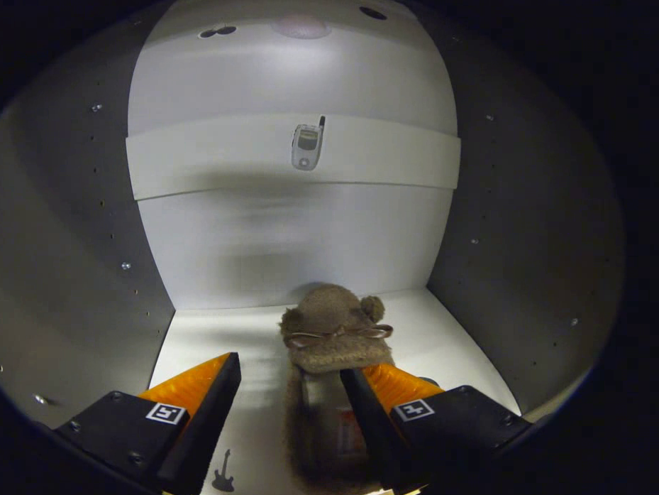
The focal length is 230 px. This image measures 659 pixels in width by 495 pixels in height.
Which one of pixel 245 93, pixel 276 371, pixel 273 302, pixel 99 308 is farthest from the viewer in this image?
pixel 273 302

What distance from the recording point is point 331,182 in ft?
0.666

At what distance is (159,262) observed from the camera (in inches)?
7.74

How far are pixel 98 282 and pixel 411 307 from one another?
321 mm

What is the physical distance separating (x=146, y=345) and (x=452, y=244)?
349 mm

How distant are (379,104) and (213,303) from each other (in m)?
0.302

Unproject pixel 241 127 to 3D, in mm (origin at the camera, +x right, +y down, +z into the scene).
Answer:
(-67, -116, 158)

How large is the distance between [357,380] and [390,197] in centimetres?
18.8

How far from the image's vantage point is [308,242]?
0.229 meters

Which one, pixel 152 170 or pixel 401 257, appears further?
pixel 401 257

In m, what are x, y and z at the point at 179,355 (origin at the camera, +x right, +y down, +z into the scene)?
(-0.143, 0.122, 0.169)

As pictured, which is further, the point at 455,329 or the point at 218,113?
the point at 455,329

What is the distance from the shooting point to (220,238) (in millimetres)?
203

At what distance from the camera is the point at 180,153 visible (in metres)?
0.153

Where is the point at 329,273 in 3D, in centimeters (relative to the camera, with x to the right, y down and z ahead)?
(0.0, 3.3, 25.5)

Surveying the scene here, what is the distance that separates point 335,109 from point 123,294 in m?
0.255

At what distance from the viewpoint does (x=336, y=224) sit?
22.6cm

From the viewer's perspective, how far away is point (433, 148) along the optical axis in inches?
8.12

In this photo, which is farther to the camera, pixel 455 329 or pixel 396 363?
pixel 455 329

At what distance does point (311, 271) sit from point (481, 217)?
19.6 centimetres

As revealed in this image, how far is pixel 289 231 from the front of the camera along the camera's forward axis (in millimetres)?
218

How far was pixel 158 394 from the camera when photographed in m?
0.063

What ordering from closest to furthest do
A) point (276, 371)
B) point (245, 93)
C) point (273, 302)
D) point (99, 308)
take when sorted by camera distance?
point (99, 308)
point (245, 93)
point (276, 371)
point (273, 302)
